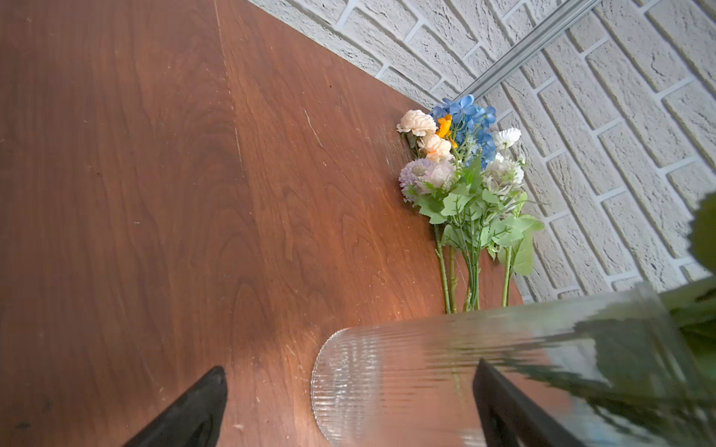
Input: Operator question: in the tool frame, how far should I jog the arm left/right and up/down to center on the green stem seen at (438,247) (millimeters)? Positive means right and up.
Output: 139, -117
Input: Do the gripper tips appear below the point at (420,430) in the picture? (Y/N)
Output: N
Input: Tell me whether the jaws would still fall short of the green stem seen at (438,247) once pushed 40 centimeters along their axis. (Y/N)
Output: N
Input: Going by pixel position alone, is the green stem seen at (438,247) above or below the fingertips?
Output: above
